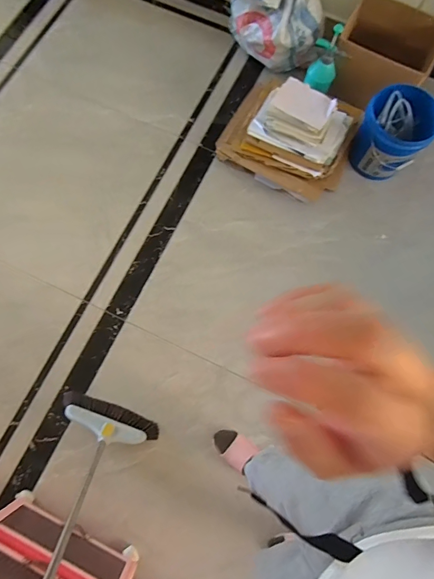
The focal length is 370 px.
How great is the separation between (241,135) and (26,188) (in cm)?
90.8

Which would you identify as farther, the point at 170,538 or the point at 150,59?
the point at 150,59

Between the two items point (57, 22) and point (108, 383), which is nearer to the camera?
point (108, 383)

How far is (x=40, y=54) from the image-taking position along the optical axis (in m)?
1.70

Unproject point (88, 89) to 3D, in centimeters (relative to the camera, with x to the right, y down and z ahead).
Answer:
(-56.9, -88.7, 164.5)

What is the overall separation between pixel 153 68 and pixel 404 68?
1.06 meters

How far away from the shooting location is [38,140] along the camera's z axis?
1590mm

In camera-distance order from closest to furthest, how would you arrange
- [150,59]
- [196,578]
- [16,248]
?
[196,578], [16,248], [150,59]

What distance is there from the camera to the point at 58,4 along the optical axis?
1798mm

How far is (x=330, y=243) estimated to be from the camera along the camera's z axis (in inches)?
59.91

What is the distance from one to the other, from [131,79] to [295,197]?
90.9cm

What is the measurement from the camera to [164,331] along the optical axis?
4.377ft

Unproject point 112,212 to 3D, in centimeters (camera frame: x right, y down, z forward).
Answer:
(-40.9, -29.9, 145.0)

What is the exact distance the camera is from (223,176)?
1.53 metres

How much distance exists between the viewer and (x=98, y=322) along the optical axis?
1375mm

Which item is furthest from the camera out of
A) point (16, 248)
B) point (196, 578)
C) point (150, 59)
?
point (150, 59)

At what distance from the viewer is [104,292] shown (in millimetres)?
1395

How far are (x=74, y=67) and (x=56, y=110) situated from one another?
0.24 m

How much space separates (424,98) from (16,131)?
5.366 ft

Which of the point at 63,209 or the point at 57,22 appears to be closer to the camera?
the point at 63,209

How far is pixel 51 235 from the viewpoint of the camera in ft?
4.80

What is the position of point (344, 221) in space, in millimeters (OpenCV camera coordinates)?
(516, -274, 1530)

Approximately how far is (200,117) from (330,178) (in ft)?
2.05
